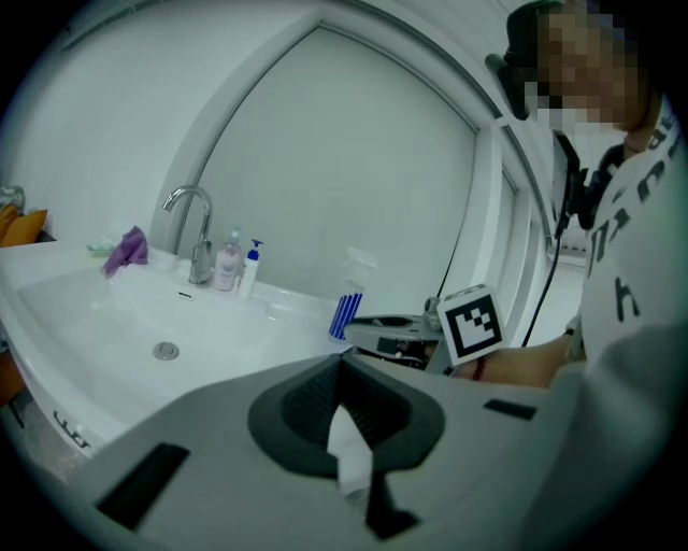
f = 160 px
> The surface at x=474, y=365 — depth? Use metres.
0.150 meters.
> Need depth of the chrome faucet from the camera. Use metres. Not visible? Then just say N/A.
0.366 meters.
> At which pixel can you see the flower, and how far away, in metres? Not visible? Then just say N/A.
N/A
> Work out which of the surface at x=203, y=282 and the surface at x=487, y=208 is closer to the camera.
The surface at x=203, y=282.
